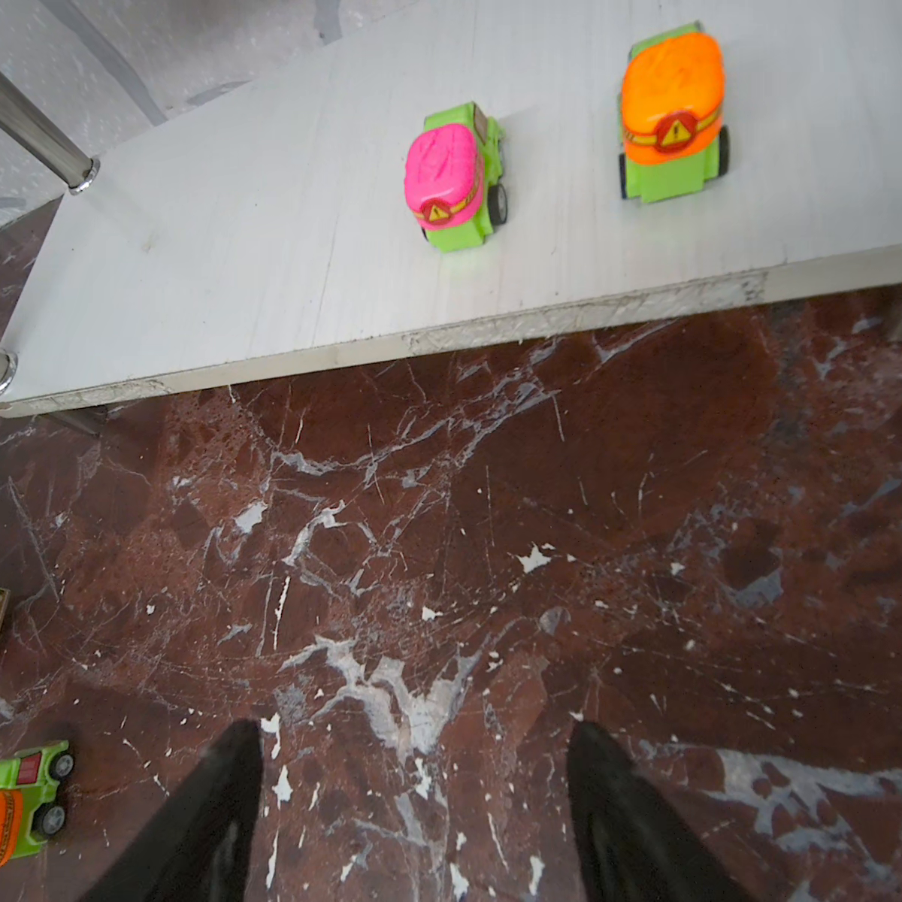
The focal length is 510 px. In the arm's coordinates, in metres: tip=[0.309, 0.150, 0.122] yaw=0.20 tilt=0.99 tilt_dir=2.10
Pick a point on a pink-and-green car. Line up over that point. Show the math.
Pink-and-green car: pixel (453, 158)
Spot straight below the gripper: (538, 730)
Error right in the picture ≈ 0.015 m (measured in the arm's xy plane; from this camera angle, the point appears left of the landing spot)
Error up in the picture ≈ 0.158 m
Picture right, in the arm's axes = (cos(yaw), sin(yaw)) = (cos(0.20), sin(0.20)) = (0.980, 0.199)
Picture up, in the arm's axes = (-sin(yaw), cos(yaw)) = (-0.199, 0.980)
Move = error right × picture right + error up × picture up = 0.015 × (0.980, 0.199) + 0.158 × (-0.199, 0.980) = (-0.017, 0.158) m
Goal = tip + move = (0.309, 0.150) + (-0.017, 0.158) = (0.292, 0.308) m
Length of the move = √((-0.017)² + 0.158²) = 0.159 m
Already lined up (within 0.02 m)? 0.159 ≥ 0.02, so no
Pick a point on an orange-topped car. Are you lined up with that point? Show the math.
Orange-topped car: pixel (674, 86)
Spot straight below the gripper: (538, 730)
Error right in the picture ≈ 0.077 m
Error up in the picture ≈ 0.146 m
Picture right, in the arm's axes = (cos(yaw), sin(yaw)) = (cos(0.20), sin(0.20)) = (0.980, 0.199)
Picture up, in the arm's axes = (-sin(yaw), cos(yaw)) = (-0.199, 0.980)
Move = error right × picture right + error up × picture up = 0.077 × (0.980, 0.199) + 0.146 × (-0.199, 0.980) = (0.046, 0.158) m
Goal = tip + move = (0.309, 0.150) + (0.046, 0.158) = (0.355, 0.308) m
Length of the move = √(0.046² + 0.158²) = 0.165 m
Lined up (within 0.02 m)? 0.165 ≥ 0.02, so no
